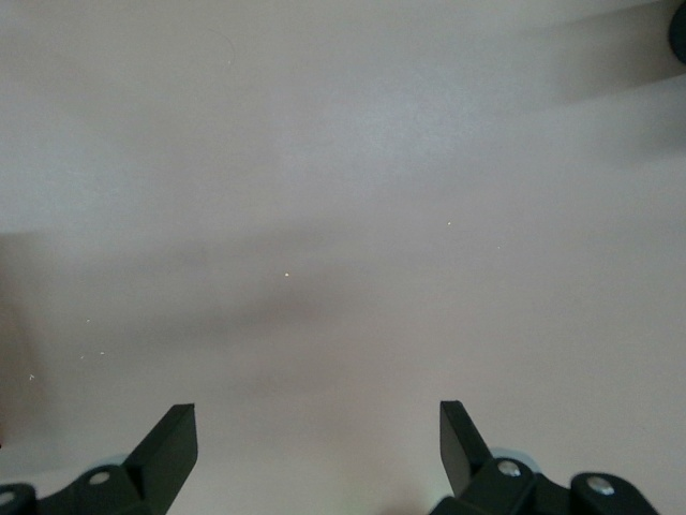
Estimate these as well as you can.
Input: Which is at a greater distance from the camera, point x=503, y=334 or point x=423, y=16?
A: point x=423, y=16 B: point x=503, y=334
Output: B
Input: Is point x=573, y=65 out past 20 centimeters from the camera?
A: Yes B: No
Output: A
Input: Say how far point x=587, y=47 is from point x=109, y=50.
A: 115.4 centimeters B: 208.5 centimeters C: 63.8 centimeters D: 377.0 centimeters
Output: C
Input: the depth at point x=587, y=47?
A: 101.7 centimeters B: 54.7 centimeters
Output: B
Input: Tell me the distance from the viewpoint to point x=547, y=96.
A: 33.3 centimeters B: 19.8 centimeters C: 56.0 centimeters D: 11.8 centimeters
Output: C
Input: How far from the camera would you say point x=273, y=241 is?
A: 29.7 centimeters B: 60.1 centimeters
Output: B
Input: How far is point x=109, y=50 from me, looking through this camera?
A: 54.9 centimeters B: 28.8 centimeters
Output: A
